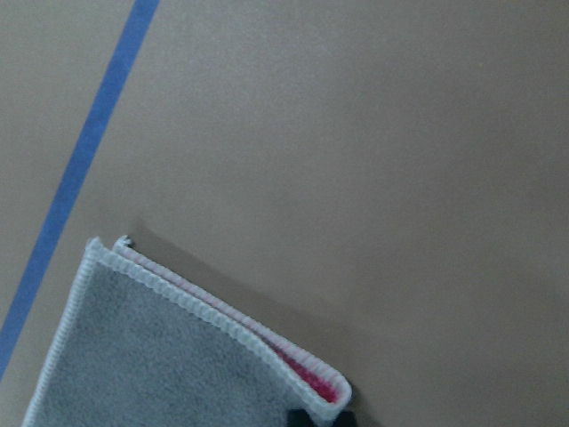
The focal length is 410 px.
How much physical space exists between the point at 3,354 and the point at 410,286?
7.66 inches

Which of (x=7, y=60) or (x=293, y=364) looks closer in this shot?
(x=293, y=364)

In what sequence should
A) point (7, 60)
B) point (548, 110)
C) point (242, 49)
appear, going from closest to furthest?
point (548, 110), point (242, 49), point (7, 60)

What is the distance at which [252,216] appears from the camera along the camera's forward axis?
16.6 cm

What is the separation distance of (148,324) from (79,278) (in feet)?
0.122

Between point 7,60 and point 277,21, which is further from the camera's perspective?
point 7,60

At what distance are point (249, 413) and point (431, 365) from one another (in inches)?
2.93

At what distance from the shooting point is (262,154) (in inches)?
6.41

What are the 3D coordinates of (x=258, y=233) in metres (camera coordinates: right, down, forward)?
(-0.011, 0.009, 0.166)

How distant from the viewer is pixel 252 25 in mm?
159

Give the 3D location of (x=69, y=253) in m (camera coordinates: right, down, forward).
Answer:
(-0.098, 0.019, 0.186)

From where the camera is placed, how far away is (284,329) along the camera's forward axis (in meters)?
0.167

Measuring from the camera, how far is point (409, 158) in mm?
151

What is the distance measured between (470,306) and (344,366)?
5.3cm

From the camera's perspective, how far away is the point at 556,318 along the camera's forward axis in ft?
0.474

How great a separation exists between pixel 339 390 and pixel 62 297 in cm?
13.1

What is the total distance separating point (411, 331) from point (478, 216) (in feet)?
0.163

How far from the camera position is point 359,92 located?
0.153 m

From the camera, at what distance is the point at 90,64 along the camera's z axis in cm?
17.6

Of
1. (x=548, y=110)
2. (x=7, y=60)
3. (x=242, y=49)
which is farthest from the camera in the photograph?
(x=7, y=60)

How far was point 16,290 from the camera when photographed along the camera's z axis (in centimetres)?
19.4

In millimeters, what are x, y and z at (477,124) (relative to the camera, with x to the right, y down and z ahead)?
(68, -31, 145)
